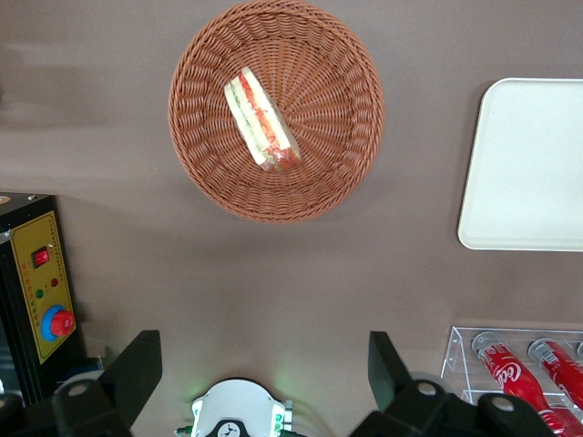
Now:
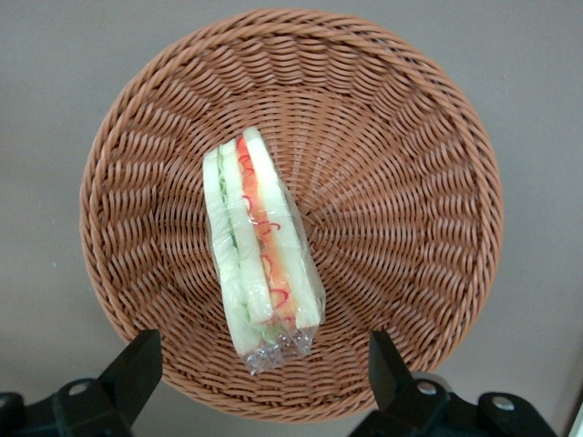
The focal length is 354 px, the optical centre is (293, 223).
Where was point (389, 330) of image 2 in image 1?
[341, 167]
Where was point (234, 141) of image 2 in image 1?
[238, 76]
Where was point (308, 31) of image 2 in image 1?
[262, 10]
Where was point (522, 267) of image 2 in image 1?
[414, 119]
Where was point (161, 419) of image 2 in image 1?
[229, 246]
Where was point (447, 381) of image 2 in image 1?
[384, 195]
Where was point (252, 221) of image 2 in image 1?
[254, 112]
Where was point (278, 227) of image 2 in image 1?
[266, 111]
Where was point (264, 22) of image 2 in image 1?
[241, 10]
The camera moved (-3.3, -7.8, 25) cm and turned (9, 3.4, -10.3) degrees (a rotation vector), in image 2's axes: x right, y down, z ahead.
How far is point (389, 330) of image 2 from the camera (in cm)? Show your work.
Match in image 1: (341, 167)
Lens distortion: small
Corrected for the turn = (341, 167) rotated by (-9, -3.4, 10.3) degrees = (324, 230)
Parallax in y = 230 - 330 = -100 px
Pixels from centre = 230 - 223 = 7 px
Depth = (focal length * move down - pixels from centre * move ahead) / parallax = (354 * (-7.8) - 7 * 25) / (-100) = (-2761.2 - 175) / (-100) = -2936.2 / (-100) = 29.4 cm
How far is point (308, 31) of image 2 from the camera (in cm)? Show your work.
Match in image 1: (262, 10)
Lens distortion: small
Corrected for the turn = (262, 10) rotated by (-9, -3.4, 10.3) degrees = (275, 75)
Parallax in y = 75 - 31 = 44 px
Pixels from centre = 75 - 223 = -148 px
Depth = (focal length * move down - pixels from centre * move ahead) / parallax = (354 * (-7.8) - (-148) * 25) / 44 = (-2761.2 - (-3700)) / 44 = 938.8 / 44 = 21.3 cm
